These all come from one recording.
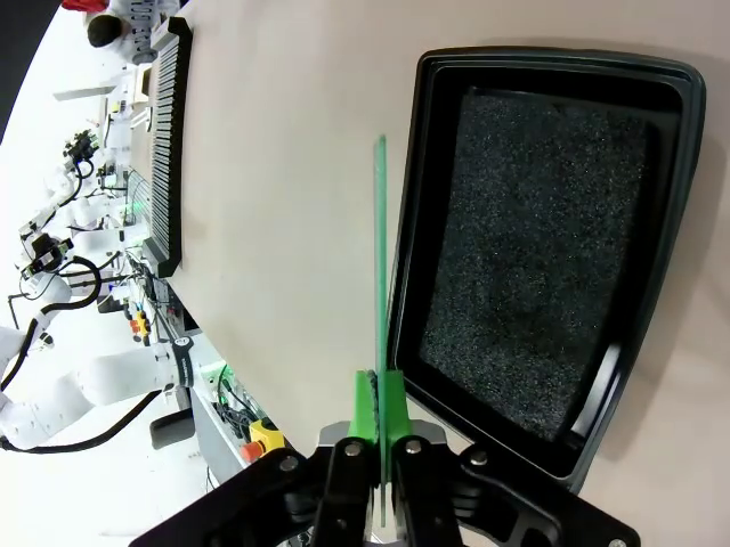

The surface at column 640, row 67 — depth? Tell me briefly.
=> Estimated at 11.1 cm.
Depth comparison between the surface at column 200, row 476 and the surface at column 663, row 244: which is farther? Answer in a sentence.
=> The surface at column 200, row 476 is the more distant one.
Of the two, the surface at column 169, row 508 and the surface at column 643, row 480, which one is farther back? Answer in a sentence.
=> The more distant is the surface at column 169, row 508.
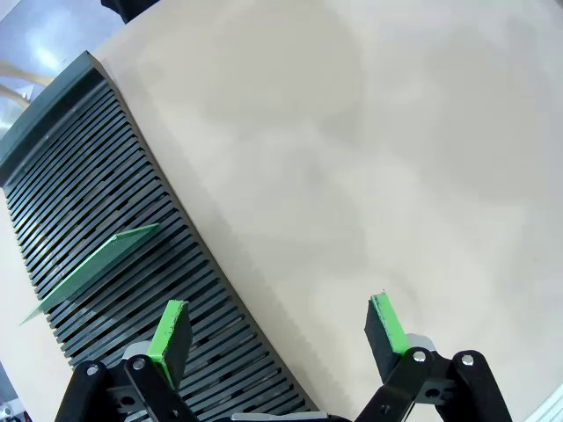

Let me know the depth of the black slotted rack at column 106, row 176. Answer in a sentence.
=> I'd say 24.9 cm.
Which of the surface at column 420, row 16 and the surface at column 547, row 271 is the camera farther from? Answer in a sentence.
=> The surface at column 420, row 16 is deeper.
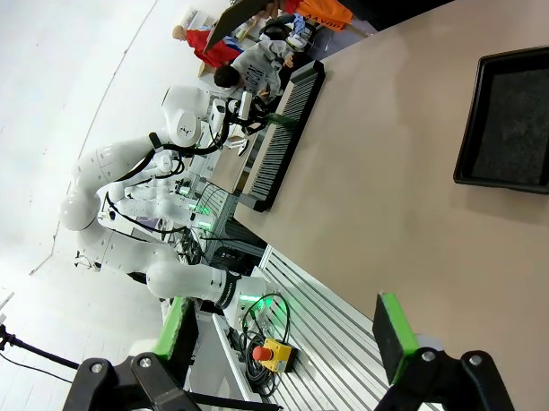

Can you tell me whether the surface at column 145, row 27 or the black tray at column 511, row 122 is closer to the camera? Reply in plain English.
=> The black tray at column 511, row 122, by the look of it.
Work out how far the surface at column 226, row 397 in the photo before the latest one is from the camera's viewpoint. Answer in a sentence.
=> The camera is 21.3 cm from the surface at column 226, row 397 in the photo before the latest one.
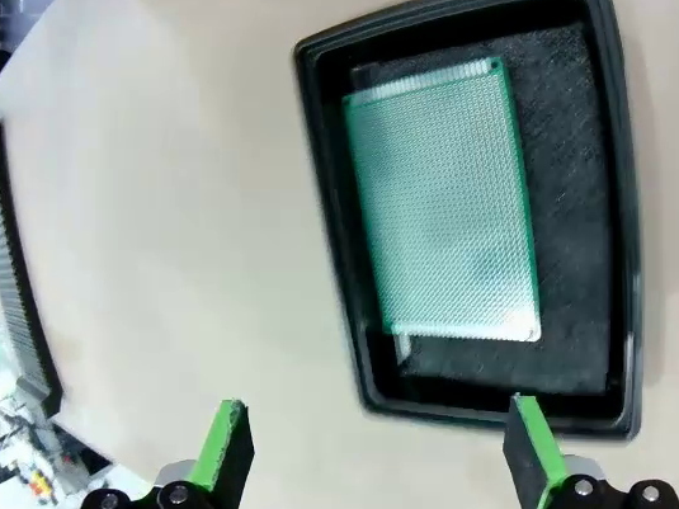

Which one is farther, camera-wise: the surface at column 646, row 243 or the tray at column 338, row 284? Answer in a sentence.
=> The more distant is the tray at column 338, row 284.
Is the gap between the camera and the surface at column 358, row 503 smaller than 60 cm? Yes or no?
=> yes
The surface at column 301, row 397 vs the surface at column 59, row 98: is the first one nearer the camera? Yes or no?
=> yes
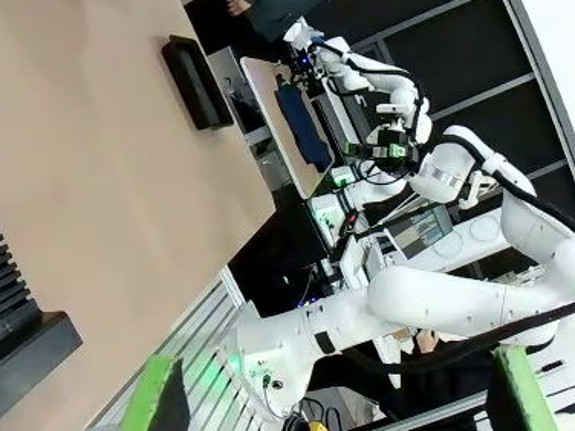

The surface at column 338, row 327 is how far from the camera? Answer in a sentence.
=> The depth is 103.5 cm.
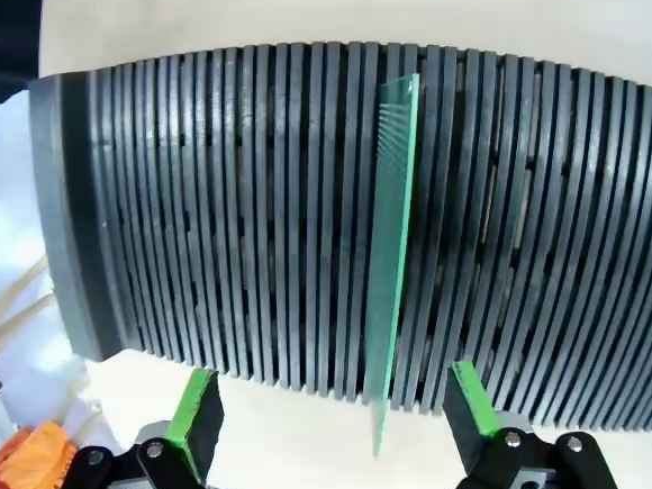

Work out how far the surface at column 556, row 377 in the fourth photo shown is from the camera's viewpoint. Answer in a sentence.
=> The surface at column 556, row 377 in the fourth photo shown sits about 18.4 cm away.
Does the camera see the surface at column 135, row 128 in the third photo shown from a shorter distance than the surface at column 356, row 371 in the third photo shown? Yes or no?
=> no
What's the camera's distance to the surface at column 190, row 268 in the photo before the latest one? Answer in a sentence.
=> It's 73.2 cm away.
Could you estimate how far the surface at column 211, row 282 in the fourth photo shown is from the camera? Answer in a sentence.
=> It's roughly 32.0 cm from the lens.
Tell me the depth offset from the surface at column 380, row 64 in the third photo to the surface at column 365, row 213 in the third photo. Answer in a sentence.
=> That's about -11.1 cm.
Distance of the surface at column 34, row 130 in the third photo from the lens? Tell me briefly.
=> Somewhere near 413.9 cm.
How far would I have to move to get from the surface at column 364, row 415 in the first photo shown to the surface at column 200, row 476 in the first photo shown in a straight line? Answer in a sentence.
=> I'd say 341.4 cm.
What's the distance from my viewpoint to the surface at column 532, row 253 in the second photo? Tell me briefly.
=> 22.4 cm, roughly.
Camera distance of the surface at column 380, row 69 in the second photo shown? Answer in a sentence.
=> The camera is 25.9 cm from the surface at column 380, row 69 in the second photo shown.
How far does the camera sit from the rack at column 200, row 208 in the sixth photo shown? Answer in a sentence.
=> The depth is 19.9 cm.
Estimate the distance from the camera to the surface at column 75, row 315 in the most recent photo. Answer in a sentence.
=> I'd say 21.8 cm.
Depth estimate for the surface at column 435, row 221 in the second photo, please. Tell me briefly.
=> Roughly 23.8 cm from the viewpoint.
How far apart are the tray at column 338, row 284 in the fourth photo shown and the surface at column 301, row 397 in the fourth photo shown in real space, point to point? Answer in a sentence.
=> The distance is about 11.6 cm.
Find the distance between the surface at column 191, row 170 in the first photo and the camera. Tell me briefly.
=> Somewhere near 61.5 cm.
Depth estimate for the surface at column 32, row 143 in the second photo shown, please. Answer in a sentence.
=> It's about 25.5 cm away.
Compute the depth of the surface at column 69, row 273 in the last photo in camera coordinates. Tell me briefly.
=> 20.8 cm, roughly.
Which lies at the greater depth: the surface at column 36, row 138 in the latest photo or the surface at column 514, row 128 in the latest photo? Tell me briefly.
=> The surface at column 36, row 138 in the latest photo.
